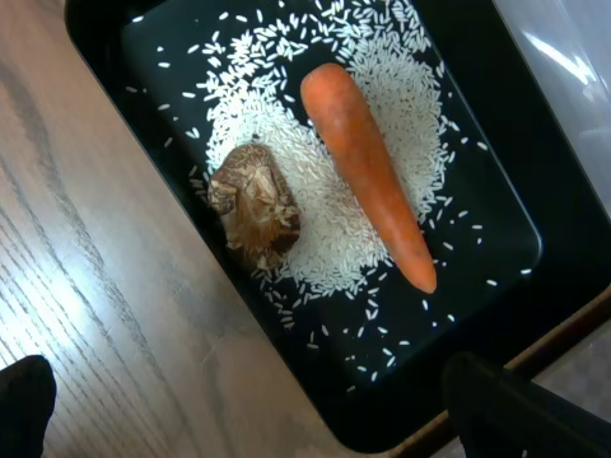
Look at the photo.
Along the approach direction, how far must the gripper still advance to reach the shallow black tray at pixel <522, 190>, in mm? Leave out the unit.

166

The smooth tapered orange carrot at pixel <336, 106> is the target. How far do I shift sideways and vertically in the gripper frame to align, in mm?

right 44, up 36

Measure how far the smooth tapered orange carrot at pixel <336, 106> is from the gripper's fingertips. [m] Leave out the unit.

0.156

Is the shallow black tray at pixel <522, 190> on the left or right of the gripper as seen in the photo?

right

